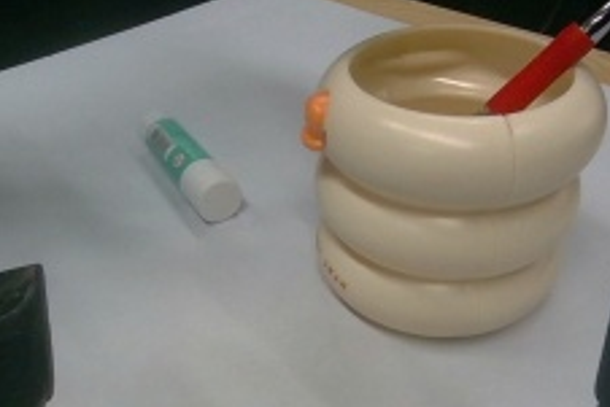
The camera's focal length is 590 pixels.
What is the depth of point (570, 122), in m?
0.183
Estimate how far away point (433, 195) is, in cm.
18.9
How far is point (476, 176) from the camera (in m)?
0.181
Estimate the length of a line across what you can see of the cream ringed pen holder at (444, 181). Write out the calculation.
True span ≈ 12.7 cm
Edges: (453, 28), (453, 335)
Apparent span = 335 − 28 = 307 px
